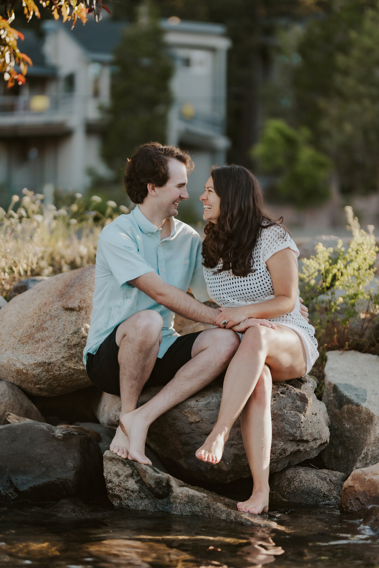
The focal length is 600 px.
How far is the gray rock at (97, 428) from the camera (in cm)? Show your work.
Edge pixels: (75, 422), (104, 452)
Physical size ≈ 28.3 cm
Size in the image = √((104 - 75)² + (452 - 422)²) = 42 px
Depth = focal length · physical size / size in the image = 600 · 28.3 / 42 = 404.3 cm
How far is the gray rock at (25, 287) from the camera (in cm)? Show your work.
Edge pixels: (9, 297), (47, 276)
Physical size ≈ 36.8 cm
Size in the image = √((47 - 9)² + (297 - 276)²) = 43 px
Depth = focal length · physical size / size in the image = 600 · 36.8 / 43 = 513.5 cm
